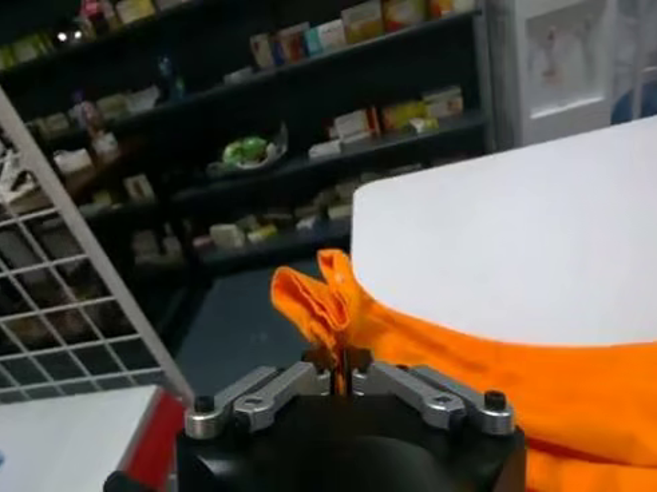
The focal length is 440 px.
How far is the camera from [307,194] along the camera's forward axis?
2057 millimetres

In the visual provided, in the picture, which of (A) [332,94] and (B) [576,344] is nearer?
(B) [576,344]

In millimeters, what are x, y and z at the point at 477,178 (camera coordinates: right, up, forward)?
(199, 91, 604)

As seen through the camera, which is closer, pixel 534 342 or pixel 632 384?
pixel 632 384

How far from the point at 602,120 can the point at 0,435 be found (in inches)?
71.05

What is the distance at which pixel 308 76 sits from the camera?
1846mm

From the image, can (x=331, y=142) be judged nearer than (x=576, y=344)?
No

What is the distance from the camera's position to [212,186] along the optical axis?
1.85m

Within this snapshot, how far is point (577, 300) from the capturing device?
381mm

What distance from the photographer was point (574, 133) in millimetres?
1565

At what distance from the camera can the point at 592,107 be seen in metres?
1.52

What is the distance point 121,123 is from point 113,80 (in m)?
0.31

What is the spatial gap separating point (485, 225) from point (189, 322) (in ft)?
5.18

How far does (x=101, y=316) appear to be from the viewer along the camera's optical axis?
1797 millimetres

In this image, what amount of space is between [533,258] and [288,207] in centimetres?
171.9

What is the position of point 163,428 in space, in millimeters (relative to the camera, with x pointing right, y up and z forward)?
(-169, -186, 440)

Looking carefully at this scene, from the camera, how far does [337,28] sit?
1681 millimetres
